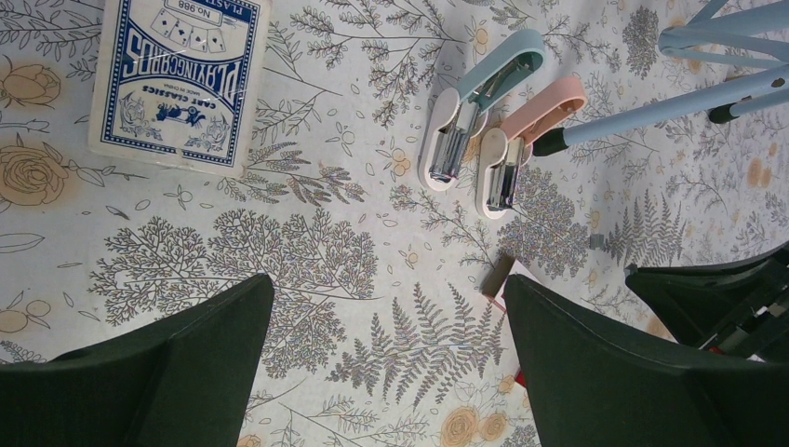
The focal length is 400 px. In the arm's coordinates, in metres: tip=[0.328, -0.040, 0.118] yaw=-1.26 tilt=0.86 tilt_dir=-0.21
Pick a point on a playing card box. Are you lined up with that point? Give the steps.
Playing card box: pixel (181, 50)
Spot straight below the gripper: (304, 235)
Gap right in the picture ≈ -0.060 m
Gap up in the picture ≈ 0.094 m
Picture right, in the arm's axes = (cos(yaw), sin(yaw)) = (cos(-1.26), sin(-1.26)) = (0.306, -0.952)
Picture up, in the arm's axes = (-sin(yaw), cos(yaw)) = (0.952, 0.306)
Move = gap right × picture right + gap up × picture up = -0.060 × (0.306, -0.952) + 0.094 × (0.952, 0.306) = (0.071, 0.086) m
Target = tip + move = (0.328, -0.040) + (0.071, 0.086) = (0.399, 0.046) m
Length of the move = √(0.071² + 0.086²) = 0.112 m
Lined up (within 0.02 m)? 0.112 ≥ 0.02, so no
